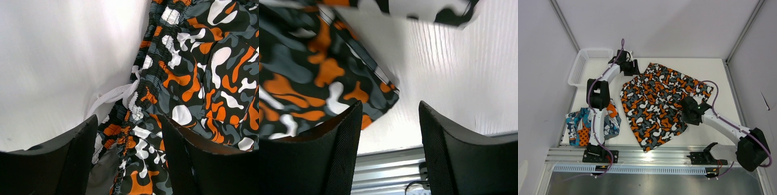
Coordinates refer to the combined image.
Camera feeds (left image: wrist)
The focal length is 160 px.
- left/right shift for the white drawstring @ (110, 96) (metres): 0.02 left
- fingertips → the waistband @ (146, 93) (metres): 0.04
